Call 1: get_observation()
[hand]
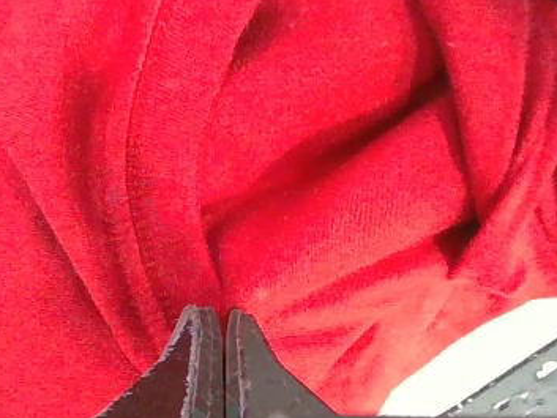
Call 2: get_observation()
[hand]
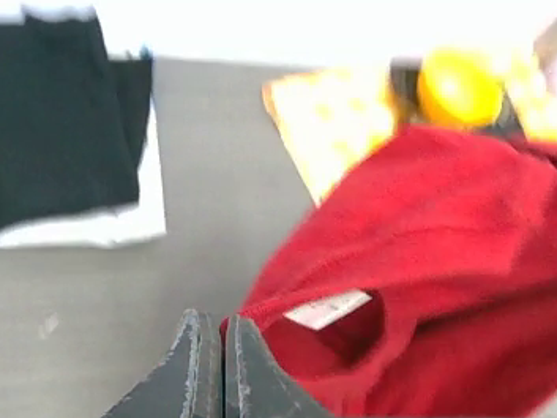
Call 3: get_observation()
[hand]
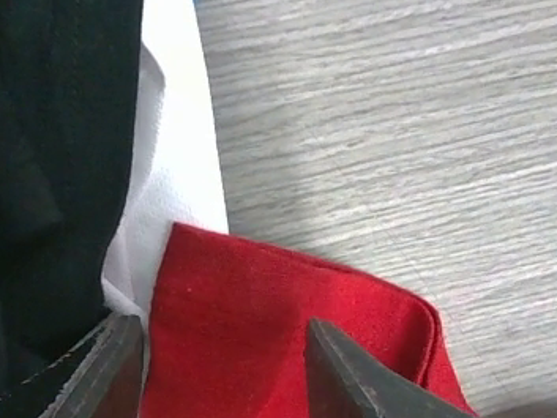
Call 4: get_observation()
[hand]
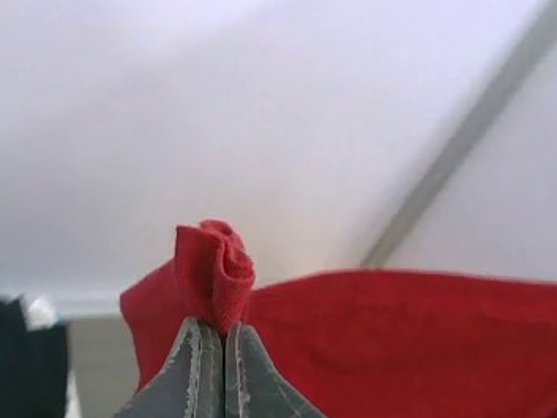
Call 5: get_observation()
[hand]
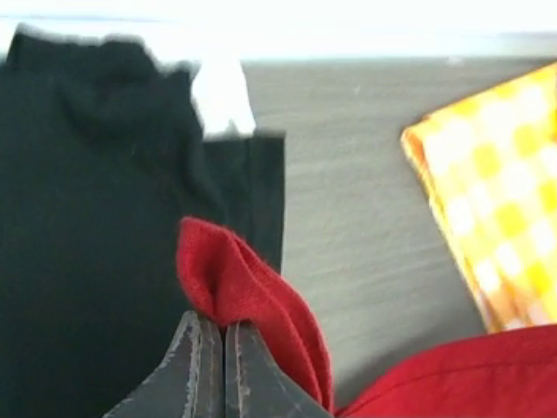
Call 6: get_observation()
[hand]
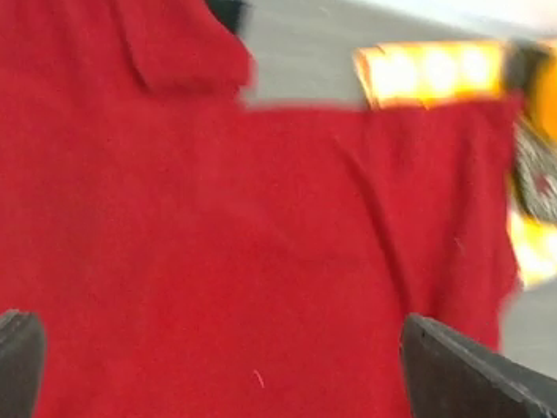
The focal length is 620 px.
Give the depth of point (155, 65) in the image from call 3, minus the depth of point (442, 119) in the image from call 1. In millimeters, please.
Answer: -22
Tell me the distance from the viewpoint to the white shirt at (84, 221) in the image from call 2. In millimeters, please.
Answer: 542
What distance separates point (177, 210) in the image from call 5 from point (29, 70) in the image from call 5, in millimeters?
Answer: 96
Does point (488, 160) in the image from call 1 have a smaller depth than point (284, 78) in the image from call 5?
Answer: yes
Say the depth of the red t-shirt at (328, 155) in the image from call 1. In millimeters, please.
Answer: 163
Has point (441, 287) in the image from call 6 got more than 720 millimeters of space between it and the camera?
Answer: no
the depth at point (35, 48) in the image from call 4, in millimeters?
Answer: 625
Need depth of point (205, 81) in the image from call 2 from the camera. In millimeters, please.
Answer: 730
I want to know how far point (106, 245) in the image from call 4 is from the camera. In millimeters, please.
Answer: 845
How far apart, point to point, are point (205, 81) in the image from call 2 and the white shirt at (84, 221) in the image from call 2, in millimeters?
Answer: 261
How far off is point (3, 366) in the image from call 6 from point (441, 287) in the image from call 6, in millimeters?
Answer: 481
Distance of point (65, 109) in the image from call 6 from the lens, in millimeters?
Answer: 353
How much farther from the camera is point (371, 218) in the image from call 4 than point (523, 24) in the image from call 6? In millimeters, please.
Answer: 410
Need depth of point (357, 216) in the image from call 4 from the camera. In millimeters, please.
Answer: 1084
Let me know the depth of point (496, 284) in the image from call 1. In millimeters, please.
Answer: 173
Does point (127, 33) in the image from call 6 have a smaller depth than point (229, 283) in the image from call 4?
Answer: no
